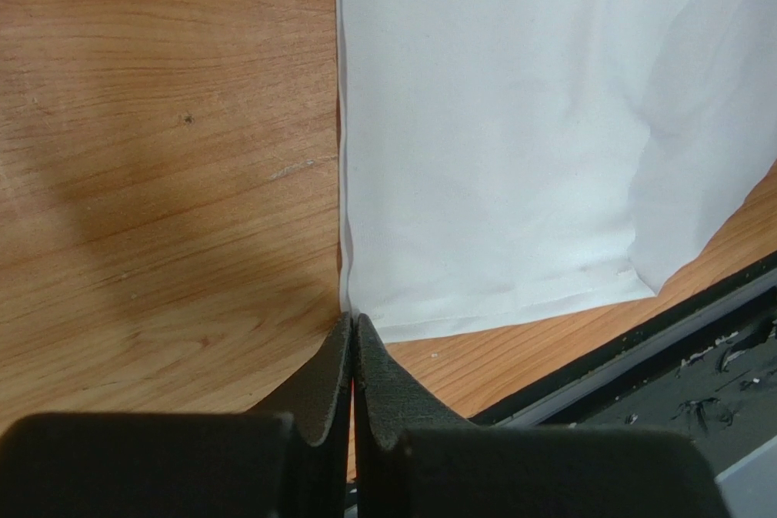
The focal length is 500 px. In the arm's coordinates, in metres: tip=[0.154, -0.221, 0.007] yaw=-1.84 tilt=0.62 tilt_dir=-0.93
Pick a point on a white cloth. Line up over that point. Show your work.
White cloth: at (575, 113)
Going straight down, the gripper lands at: (348, 320)
Error right in the image ≈ 0.076 m
Error up in the image ≈ 0.057 m
Image right, in the arm's axes = (cos(yaw), sin(yaw)) = (cos(-1.84), sin(-1.84)) = (-0.266, -0.964)
Image up, in the arm's axes = (-sin(yaw), cos(yaw)) = (0.964, -0.266)
Move = error right * image right + error up * image up = 0.076 * (-0.266, -0.964) + 0.057 * (0.964, -0.266) = (0.035, -0.088) m
Goal = tip + move = (0.154, -0.221) + (0.035, -0.088) = (0.189, -0.309) m
Length of the move = sqrt(0.035^2 + (-0.088)^2) = 0.095 m
Already lined up (within 0.02 m)? 0.095 >= 0.02, so no
